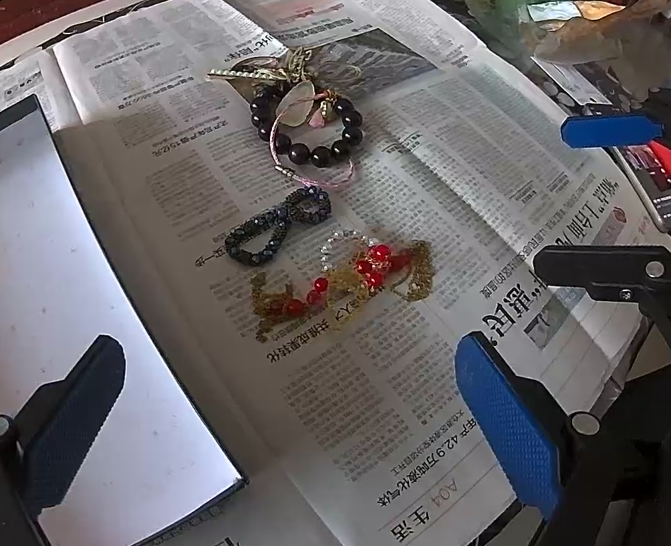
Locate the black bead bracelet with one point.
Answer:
(311, 123)

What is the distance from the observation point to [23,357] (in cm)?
17.8

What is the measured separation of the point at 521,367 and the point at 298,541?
15.0 centimetres

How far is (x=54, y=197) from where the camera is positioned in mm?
229

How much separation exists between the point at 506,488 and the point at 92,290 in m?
0.252

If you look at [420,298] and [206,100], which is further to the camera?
[206,100]

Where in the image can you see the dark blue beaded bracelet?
(278,227)

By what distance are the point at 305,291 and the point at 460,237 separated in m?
0.105

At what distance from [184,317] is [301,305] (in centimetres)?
6.3

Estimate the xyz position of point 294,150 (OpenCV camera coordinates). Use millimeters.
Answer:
(-26, -80, 262)

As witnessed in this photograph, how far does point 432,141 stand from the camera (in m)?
0.290

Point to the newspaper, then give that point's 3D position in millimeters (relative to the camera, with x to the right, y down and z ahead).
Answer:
[425,203], at (59, -44, 262)

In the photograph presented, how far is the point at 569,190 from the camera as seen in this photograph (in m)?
0.292

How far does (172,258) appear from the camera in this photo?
0.729 feet

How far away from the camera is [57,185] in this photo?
0.234 m

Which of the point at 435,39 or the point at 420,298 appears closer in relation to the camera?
the point at 420,298

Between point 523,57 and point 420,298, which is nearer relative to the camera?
point 420,298

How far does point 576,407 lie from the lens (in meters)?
0.206

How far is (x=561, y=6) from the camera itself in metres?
0.324

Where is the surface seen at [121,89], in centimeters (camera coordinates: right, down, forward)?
(-17.6, -15.1, 28.4)
